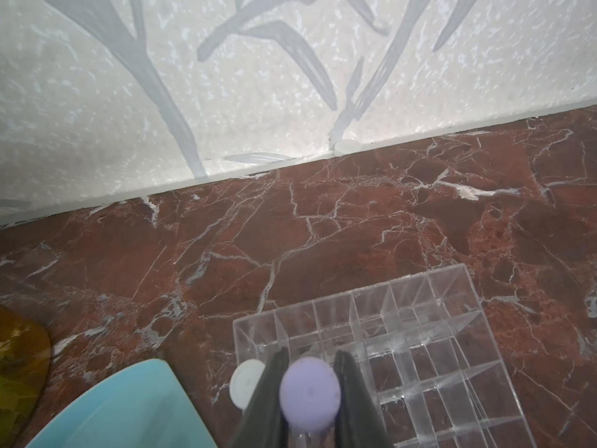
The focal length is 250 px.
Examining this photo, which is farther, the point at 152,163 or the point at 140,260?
the point at 152,163

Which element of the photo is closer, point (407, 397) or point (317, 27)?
point (407, 397)

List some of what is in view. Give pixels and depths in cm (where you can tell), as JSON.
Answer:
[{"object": "upright lilac lipstick", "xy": [310, 392], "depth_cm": 6.8}, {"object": "organizer", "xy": [439, 310]}]

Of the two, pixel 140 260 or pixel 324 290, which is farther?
pixel 140 260

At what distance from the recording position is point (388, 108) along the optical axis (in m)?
0.347

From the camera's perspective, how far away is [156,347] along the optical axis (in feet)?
0.735

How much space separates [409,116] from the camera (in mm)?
360

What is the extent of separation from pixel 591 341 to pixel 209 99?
419 millimetres

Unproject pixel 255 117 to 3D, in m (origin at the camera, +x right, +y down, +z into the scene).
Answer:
(-0.056, -0.131, 0.333)

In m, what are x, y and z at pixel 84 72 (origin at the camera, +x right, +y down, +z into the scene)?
(-0.226, -0.150, 0.277)

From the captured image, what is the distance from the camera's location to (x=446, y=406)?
0.535 ft

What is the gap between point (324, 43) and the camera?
0.283 metres

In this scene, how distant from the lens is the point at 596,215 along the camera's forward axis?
0.773 ft

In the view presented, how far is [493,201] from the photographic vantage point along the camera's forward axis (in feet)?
0.861

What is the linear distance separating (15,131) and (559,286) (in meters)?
0.584

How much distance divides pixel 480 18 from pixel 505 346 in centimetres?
33.5

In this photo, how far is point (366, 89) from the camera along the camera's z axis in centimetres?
32.6

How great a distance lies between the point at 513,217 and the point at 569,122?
20.3 centimetres
